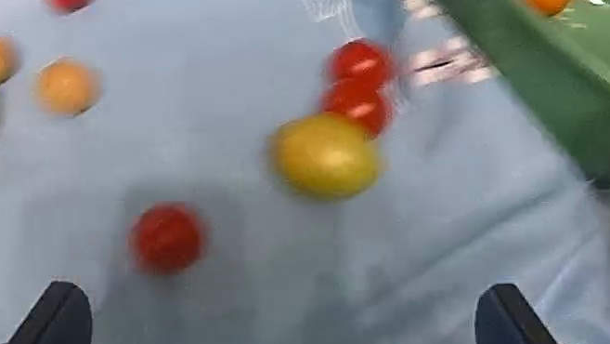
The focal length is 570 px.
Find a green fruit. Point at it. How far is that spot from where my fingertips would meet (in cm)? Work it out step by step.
Where the fingertips would meet: pixel (289, 287), depth ≈ 13.1 cm
Green fruit: pixel (322, 154), depth ≈ 22.8 cm
Ahead = object depth - fingertip depth = 22.8 - 13.1 = 9.7 cm
Right of the fingertips ≈ 1.3 cm
Down from the fingertips ≈ -2.9 cm
Distance = √(ahead² + right² + down²) = √(9.7² + 1.3² + (-2.9)²) = 10.2 cm
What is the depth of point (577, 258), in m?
0.21
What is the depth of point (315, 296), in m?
0.22
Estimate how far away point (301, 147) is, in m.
0.23
